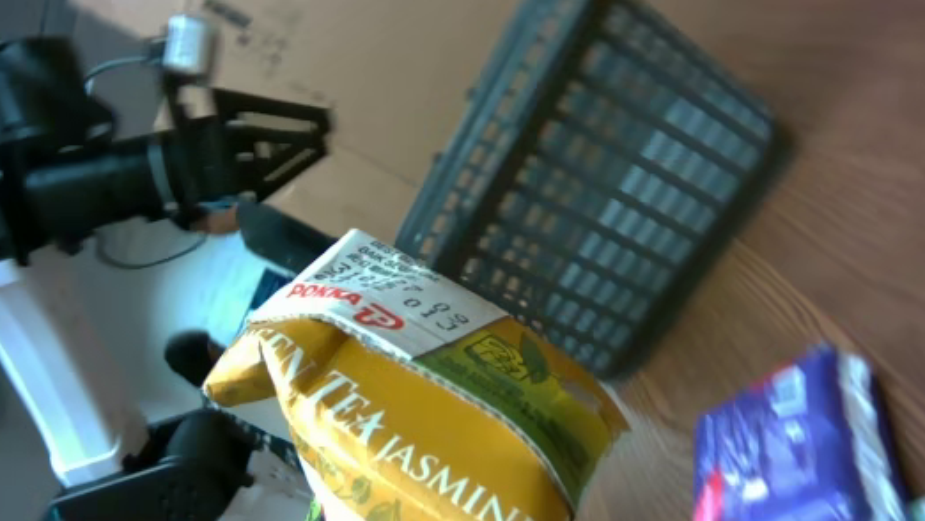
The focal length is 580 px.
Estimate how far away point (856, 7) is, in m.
0.572
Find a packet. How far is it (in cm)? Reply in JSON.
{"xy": [504, 412], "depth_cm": 7.3}
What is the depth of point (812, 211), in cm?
50.9
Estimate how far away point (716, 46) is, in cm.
78.4
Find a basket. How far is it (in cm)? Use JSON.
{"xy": [594, 181], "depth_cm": 54.3}
